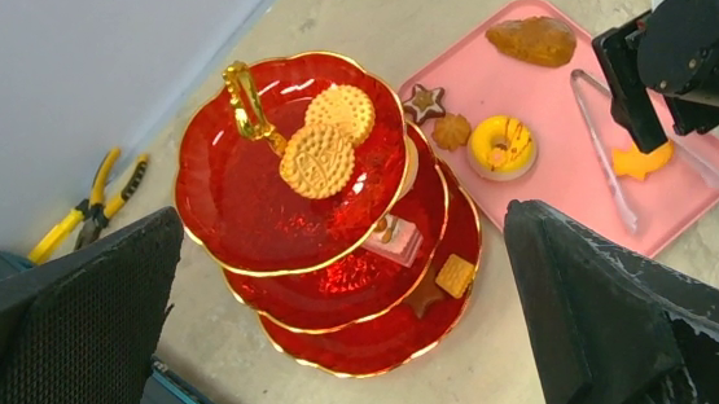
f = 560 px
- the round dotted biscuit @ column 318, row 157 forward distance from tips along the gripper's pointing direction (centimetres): 13.8
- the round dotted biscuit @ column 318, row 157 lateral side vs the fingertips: left
